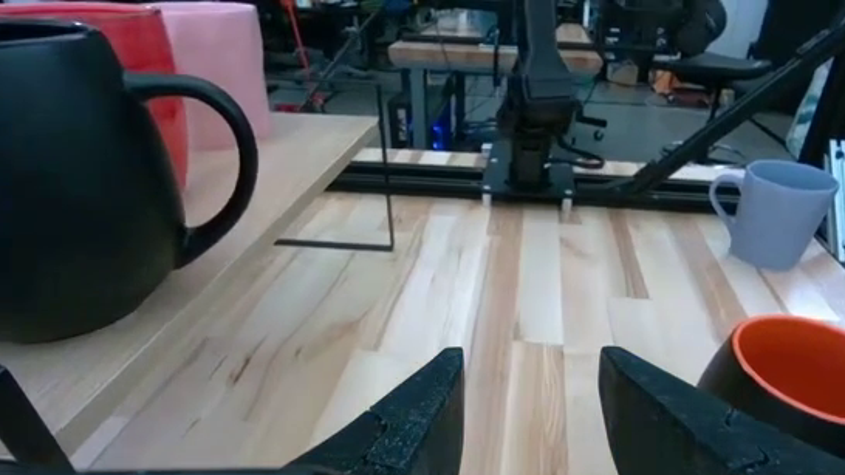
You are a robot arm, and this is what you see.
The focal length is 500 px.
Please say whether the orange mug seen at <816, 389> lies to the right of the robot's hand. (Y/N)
Y.
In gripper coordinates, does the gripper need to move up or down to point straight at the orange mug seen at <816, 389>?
Shift down.
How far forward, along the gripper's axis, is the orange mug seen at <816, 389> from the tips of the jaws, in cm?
About 16.0 cm along the axis.
